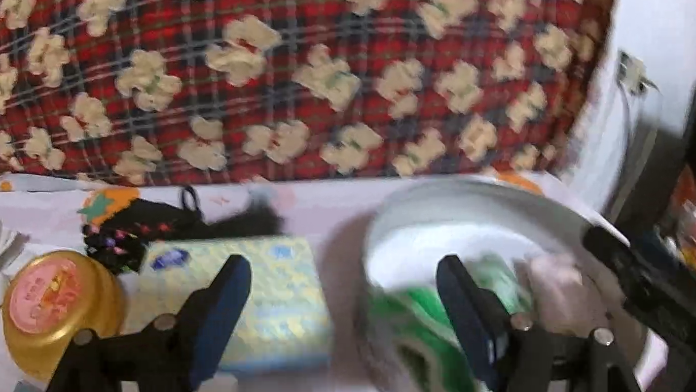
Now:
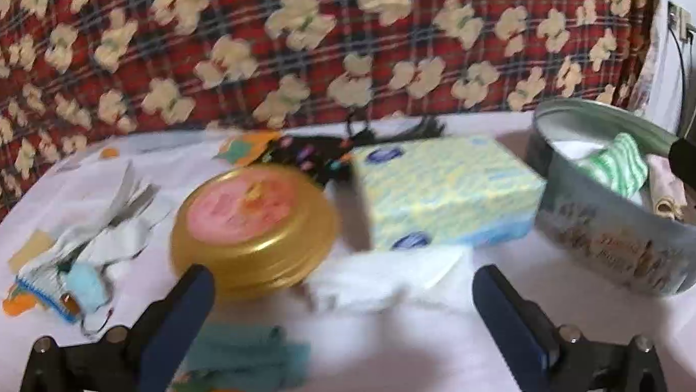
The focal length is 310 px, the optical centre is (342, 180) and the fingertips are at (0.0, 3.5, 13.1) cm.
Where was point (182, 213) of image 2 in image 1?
[12, 287]
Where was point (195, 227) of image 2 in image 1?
[14, 306]
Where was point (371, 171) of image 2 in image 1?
[146, 280]
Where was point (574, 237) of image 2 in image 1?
[383, 382]
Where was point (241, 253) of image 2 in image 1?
[31, 341]
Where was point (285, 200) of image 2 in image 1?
[68, 301]
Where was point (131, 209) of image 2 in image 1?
[1, 261]
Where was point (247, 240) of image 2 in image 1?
[36, 333]
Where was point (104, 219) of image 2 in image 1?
out of view
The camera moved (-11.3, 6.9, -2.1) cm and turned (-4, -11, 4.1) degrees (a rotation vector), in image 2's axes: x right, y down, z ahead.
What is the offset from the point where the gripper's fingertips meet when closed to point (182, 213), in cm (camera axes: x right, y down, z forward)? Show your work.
Same point in image 1: (12, 287)
Lens distortion: too large to triangulate
Depth by eye ≈ 19.1 cm
Right of the camera ≈ -10.9 cm
Down from the camera ≈ 2.2 cm
From the fingertips = (right, down, depth) - fingertips = (-10.9, 2.2, 19.1) - (0.0, 3.5, 13.1) = (-10.9, -1.3, 6.0) cm
Is that point where the fingertips would close? no
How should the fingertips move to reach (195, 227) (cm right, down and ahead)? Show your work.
Same point in image 1: (14, 306)
Lens distortion: too large to triangulate
Depth by eye ≈ 17.9 cm
Right of the camera ≈ -9.3 cm
Down from the camera ≈ 3.0 cm
From the fingertips = (right, down, depth) - fingertips = (-9.3, 3.0, 17.9) - (0.0, 3.5, 13.1) = (-9.3, -0.5, 4.8) cm
Is that point where the fingertips would close? no
